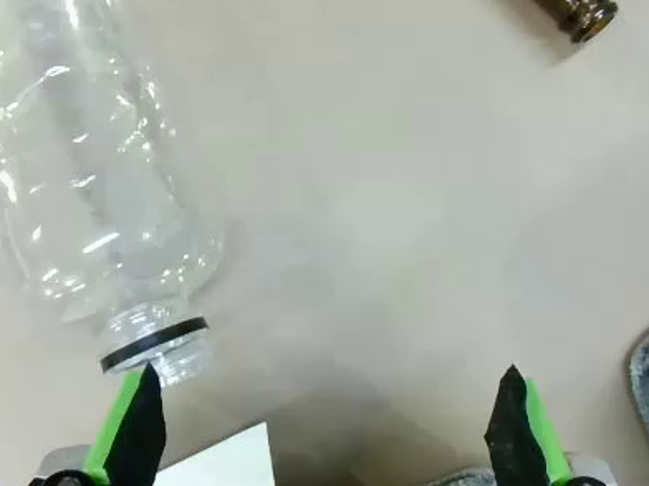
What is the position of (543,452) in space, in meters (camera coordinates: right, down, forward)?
(0.043, 0.040, 0.107)

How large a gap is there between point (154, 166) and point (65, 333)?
0.284ft

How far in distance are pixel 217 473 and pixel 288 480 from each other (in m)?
0.040

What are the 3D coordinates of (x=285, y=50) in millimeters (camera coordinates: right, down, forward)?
(-16, -85, 254)

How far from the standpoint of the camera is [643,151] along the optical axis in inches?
9.30

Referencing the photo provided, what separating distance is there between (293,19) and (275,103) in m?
0.041

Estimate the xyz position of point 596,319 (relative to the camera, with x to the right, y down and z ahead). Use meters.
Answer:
(0.114, 0.032, 0.232)

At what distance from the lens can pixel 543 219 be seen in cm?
23.8

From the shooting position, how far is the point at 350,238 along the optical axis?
244mm

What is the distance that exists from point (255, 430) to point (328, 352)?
4.4 cm

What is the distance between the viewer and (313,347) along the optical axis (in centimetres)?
24.1

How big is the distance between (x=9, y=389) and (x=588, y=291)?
0.865ft

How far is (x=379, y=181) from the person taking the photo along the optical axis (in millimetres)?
245

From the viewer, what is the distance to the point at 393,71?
0.815ft

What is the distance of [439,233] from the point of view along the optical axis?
9.49 inches

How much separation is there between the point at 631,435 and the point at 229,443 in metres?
0.169

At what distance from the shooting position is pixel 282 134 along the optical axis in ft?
0.822

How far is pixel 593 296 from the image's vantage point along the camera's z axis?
23.3 cm
